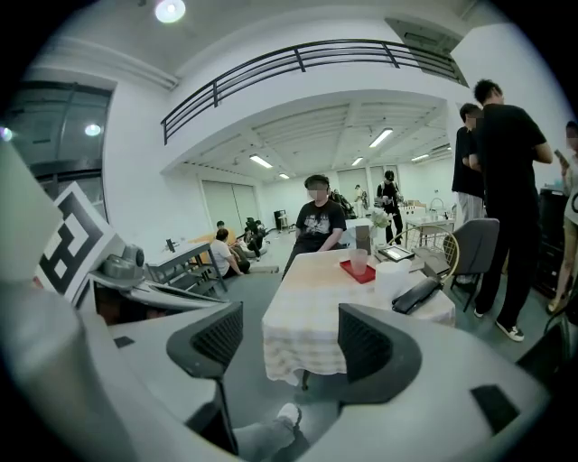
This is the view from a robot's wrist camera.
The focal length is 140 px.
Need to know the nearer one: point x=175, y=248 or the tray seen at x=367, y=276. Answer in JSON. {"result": "tray seen at x=367, y=276"}
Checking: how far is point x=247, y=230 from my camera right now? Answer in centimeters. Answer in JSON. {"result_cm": 409}
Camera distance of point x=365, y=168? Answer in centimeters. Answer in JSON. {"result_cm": 495}
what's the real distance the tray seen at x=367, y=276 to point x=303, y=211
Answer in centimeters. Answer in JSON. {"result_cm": 101}
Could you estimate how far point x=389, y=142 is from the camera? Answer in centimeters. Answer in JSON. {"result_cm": 344}
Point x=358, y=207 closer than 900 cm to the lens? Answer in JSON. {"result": true}
